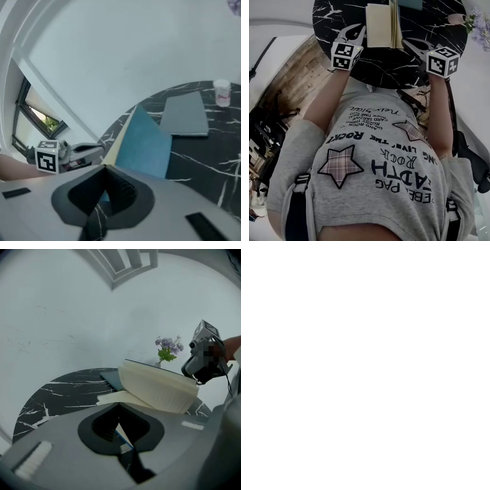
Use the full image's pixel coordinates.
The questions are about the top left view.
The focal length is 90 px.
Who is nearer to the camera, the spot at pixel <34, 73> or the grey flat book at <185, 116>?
The grey flat book at <185, 116> is in front.
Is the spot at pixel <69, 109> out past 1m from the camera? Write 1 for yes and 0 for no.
0
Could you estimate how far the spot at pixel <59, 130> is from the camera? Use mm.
The camera is 1093mm from the spot at pixel <59, 130>.
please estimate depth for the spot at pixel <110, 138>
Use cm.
I'd estimate 45.6cm.
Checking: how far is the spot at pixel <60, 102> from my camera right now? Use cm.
Roughly 57.5cm.
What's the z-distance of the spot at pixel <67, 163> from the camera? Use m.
Its depth is about 0.178m.
